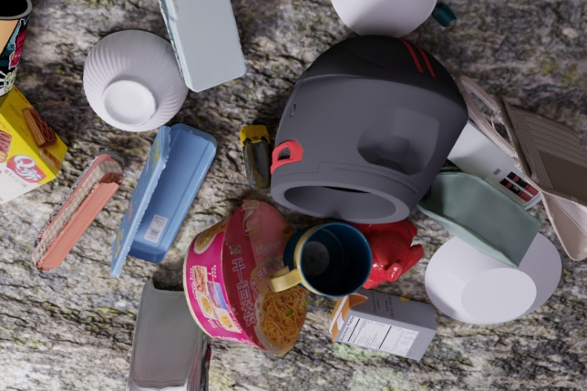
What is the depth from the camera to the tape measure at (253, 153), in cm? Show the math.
Edges: (252, 124), (262, 189)
Real span across the line of sight ≈ 7.5 cm
Apparent span = √((262 − 252)² + (189 − 124)²) = 66 px
Focal length ≈ 840 px
Depth = focal length × real span / apparent span = 840 × 7.5 / 66 = 95.5 cm
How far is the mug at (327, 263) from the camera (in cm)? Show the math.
Edges: (271, 277), (368, 276)
Real span across the line of sight ≈ 11.2 cm
Apparent span = √((368 − 271)² + (277 − 276)²) = 97 px
Depth = focal length × real span / apparent span = 840 × 11.2 / 97 = 97.0 cm
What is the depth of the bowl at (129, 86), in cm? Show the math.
Edges: (83, 88), (187, 88)
Real span across the line of sight ≈ 11.4 cm
Apparent span = 187 − 83 = 104 px
Depth = focal length × real span / apparent span = 840 × 11.4 / 104 = 92.1 cm
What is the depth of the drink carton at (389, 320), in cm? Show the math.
Edges: (332, 311), (435, 334)
Real span across the line of sight ≈ 13.8 cm
Apparent span = √((435 − 332)² + (334 − 311)²) = 106 px
Depth = focal length × real span / apparent span = 840 × 13.8 / 106 = 109.4 cm
